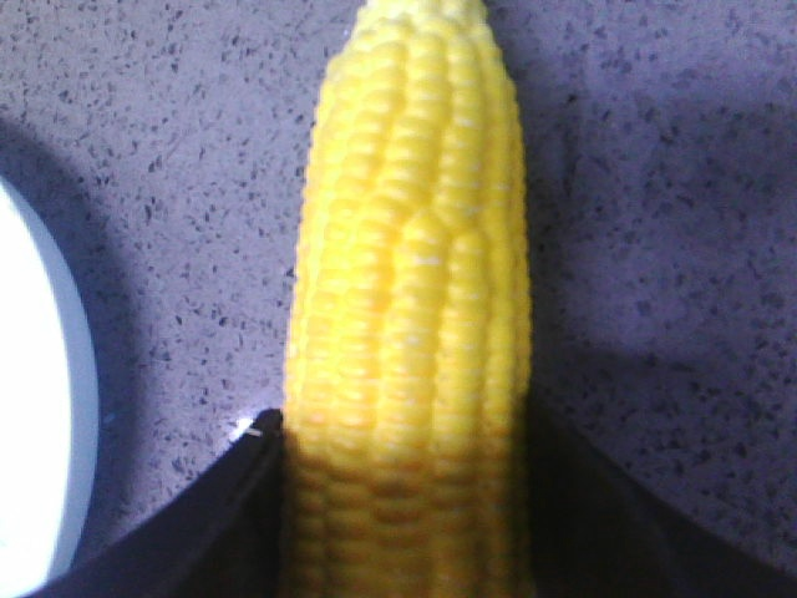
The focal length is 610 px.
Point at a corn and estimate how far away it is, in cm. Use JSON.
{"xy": [407, 360], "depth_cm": 9.4}
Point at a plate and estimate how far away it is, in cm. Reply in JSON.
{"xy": [47, 373], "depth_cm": 15.3}
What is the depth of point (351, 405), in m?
0.094
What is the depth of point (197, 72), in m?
0.168
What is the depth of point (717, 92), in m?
0.134
